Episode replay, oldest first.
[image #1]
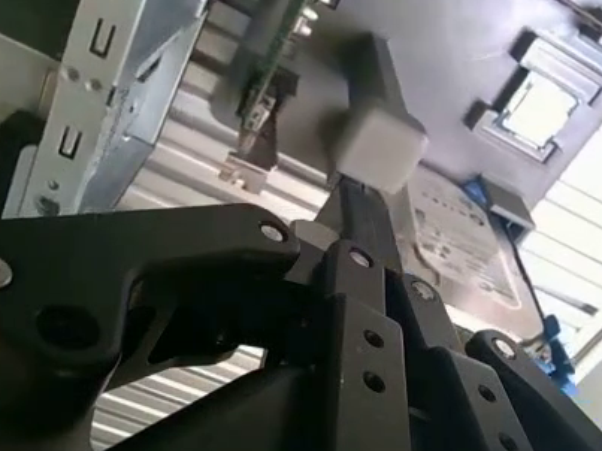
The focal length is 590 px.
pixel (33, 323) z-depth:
7.0 centimeters
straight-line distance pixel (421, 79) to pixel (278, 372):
28.5 centimeters
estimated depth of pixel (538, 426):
9.8 centimeters
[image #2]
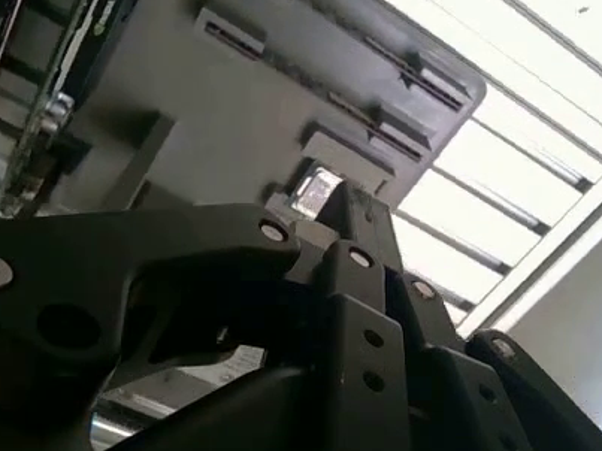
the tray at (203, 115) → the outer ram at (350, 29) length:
9.6 centimeters
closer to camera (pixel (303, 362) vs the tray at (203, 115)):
pixel (303, 362)
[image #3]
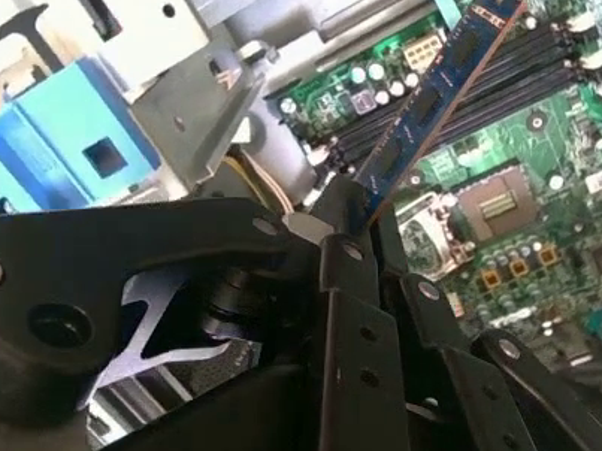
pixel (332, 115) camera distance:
33.1 centimeters
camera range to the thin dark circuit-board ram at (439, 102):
13.8 centimeters
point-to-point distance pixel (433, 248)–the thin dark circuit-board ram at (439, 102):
23.7 centimeters
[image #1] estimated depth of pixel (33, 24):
21.1 centimeters
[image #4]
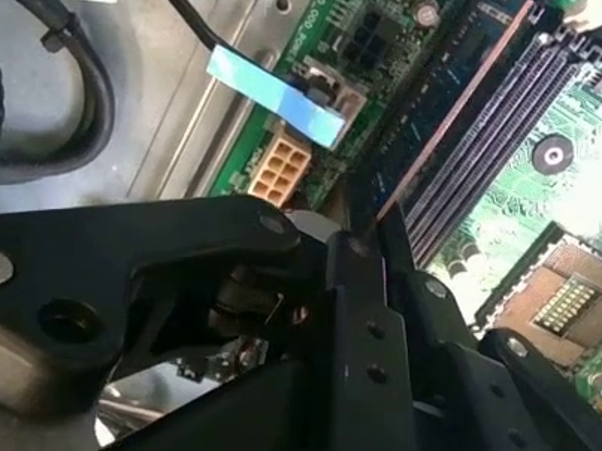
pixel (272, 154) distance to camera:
15.5 centimeters
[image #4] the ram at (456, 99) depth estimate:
13.1 centimeters
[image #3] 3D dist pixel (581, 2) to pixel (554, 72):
3.6 centimeters
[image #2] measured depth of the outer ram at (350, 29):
31.4 centimeters
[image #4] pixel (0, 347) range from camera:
6.4 centimeters
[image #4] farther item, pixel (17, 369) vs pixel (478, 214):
pixel (478, 214)
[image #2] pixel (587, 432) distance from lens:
9.4 centimeters
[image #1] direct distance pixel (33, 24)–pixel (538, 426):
20.3 centimeters
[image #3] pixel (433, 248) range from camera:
36.5 centimeters
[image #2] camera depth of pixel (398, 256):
13.4 centimeters
